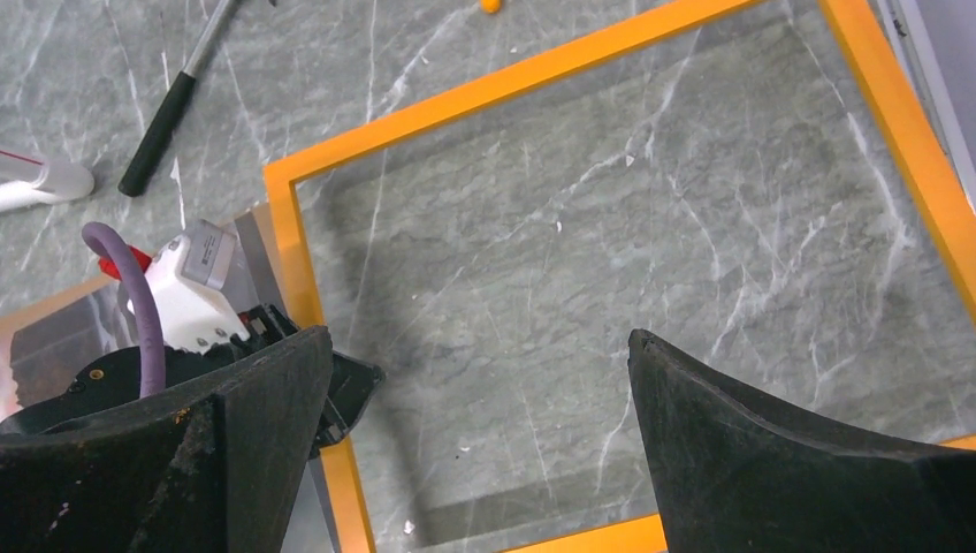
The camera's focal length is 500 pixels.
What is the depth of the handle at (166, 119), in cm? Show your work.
Actual span ≈ 12.6 cm
Edges: (127, 195), (189, 75)
Span in the image = √((189 - 127)² + (195 - 75)²) = 135 px
Depth = focal length · actual span / span in the image = 500 · 12.6 / 135 = 46.7 cm
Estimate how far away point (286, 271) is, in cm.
41.6
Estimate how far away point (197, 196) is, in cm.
46.1
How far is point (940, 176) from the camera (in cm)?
32.4
